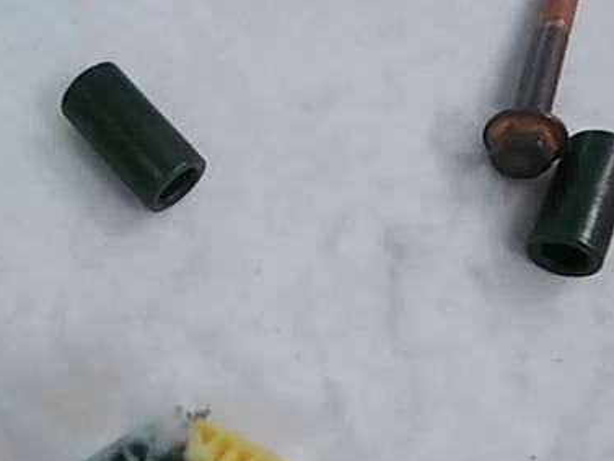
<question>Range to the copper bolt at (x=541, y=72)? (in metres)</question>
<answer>about 0.21 m</answer>
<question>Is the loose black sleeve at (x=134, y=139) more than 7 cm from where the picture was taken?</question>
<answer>yes</answer>
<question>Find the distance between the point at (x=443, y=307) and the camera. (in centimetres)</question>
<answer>about 19 cm</answer>
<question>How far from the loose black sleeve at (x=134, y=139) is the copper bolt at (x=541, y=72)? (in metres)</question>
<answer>about 0.11 m</answer>
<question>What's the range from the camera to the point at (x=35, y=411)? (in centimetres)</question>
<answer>about 16 cm</answer>
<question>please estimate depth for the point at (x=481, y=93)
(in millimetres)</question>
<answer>about 220 mm</answer>
